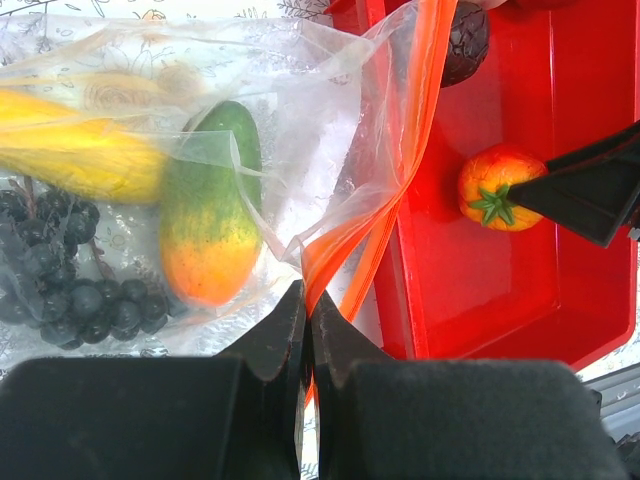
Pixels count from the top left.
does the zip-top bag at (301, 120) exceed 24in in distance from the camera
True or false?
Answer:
false
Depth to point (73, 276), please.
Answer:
It's about 0.260m away.
